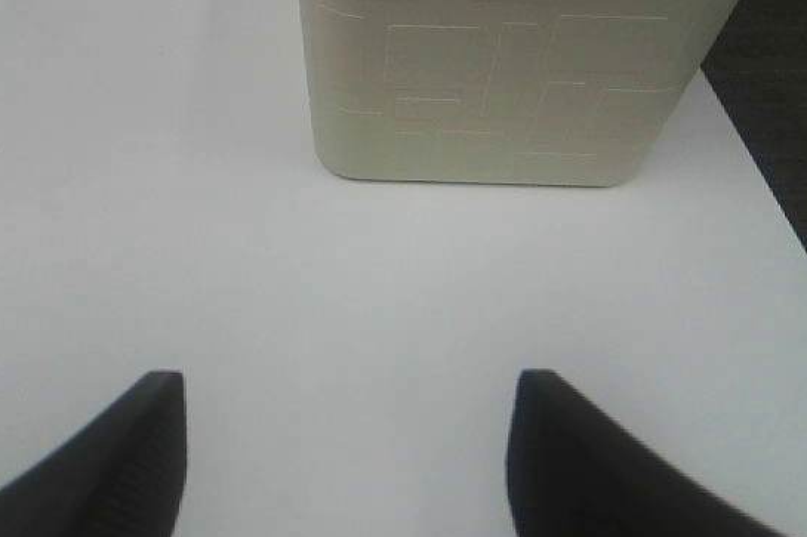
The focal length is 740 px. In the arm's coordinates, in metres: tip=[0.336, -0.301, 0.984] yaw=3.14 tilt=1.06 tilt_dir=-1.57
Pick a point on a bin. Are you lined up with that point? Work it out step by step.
Bin: pixel (493, 43)
Going straight down, the gripper lands: below the picture
Offset right in the picture ≈ 0.082 m
Offset up in the picture ≈ 0.272 m
Picture right, in the arm's axes = (cos(yaw), sin(yaw)) = (cos(3.14), sin(3.14)) = (-1.000, 0.002)
Picture up, in the arm's axes = (-sin(yaw), cos(yaw)) = (-0.002, -1.000)
Move = offset right × picture right + offset up × picture up = 0.082 × (-1.000, 0.002) + 0.272 × (-0.002, -1.000) = (-0.083, -0.272) m
Goal = tip + move = (0.336, -0.301) + (-0.083, -0.272) = (0.253, -0.573) m
Length of the move = √((-0.083)² + (-0.272)²) = 0.284 m
Lined up (within 0.02 m)? 0.284 ≥ 0.02, so no
